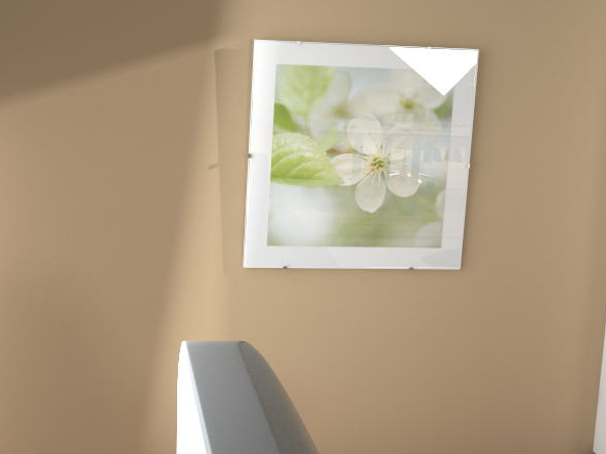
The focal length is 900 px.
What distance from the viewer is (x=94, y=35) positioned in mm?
2993

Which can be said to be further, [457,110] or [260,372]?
[457,110]

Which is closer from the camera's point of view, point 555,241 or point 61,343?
point 61,343

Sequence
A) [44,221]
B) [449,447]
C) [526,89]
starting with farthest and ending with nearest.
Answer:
[449,447] > [526,89] > [44,221]

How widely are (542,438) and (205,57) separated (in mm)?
1980

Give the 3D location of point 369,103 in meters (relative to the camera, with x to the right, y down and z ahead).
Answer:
(0.23, -0.44, 3.21)

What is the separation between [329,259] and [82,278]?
89 centimetres

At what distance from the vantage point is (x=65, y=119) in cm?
303

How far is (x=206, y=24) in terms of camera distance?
3061 mm

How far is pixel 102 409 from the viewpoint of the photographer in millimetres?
3282

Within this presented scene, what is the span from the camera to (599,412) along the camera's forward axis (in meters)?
3.68

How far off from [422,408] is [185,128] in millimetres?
1407

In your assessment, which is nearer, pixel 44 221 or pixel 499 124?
pixel 44 221

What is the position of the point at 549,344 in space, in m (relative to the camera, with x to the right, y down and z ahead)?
(0.94, 0.44, 3.59)

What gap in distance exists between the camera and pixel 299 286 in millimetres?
3337

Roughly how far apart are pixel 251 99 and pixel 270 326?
841 millimetres

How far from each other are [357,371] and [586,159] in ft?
3.84

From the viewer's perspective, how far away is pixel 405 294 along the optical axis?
135 inches

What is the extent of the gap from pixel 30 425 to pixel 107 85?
1.26 meters

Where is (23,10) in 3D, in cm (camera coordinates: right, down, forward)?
(-94, -73, 293)

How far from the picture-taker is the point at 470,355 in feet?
11.6

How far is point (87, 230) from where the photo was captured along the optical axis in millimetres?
3131

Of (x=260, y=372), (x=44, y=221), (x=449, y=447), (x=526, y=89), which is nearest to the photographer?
(x=260, y=372)
